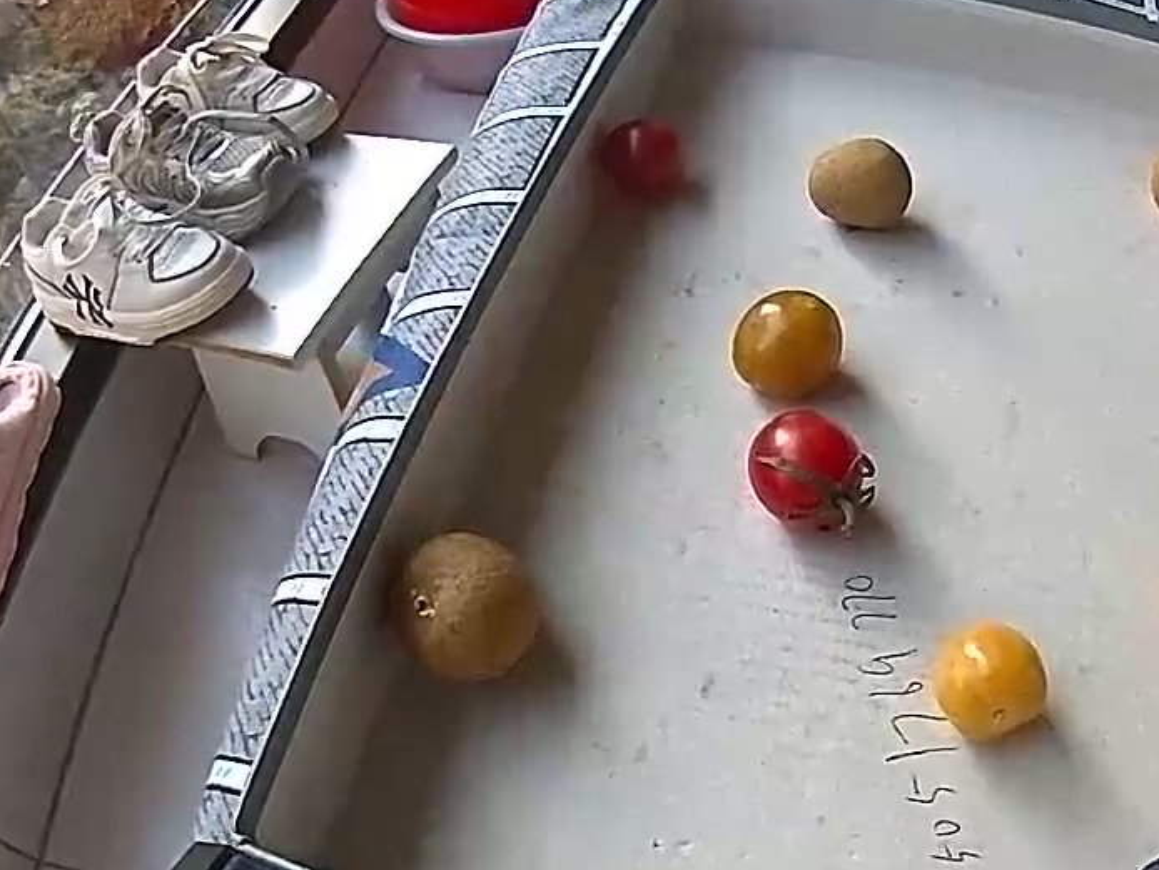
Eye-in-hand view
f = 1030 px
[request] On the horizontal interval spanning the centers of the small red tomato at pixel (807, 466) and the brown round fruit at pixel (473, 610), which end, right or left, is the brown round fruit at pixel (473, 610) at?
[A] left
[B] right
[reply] A
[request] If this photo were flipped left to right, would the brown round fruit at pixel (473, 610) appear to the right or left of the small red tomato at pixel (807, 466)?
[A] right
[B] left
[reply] A
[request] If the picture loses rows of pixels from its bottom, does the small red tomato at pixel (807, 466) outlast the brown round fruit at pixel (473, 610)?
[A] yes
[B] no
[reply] A
